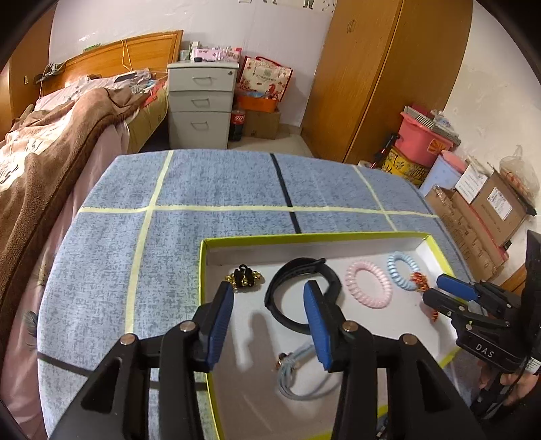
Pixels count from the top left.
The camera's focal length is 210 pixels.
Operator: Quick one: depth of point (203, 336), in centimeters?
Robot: 7.1 cm
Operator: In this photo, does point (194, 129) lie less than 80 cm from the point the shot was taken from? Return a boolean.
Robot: false
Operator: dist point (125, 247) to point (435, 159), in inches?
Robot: 49.5 in
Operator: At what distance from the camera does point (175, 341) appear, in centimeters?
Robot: 6.5 cm
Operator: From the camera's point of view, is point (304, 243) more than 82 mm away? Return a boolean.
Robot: true
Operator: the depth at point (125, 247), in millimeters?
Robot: 160 mm
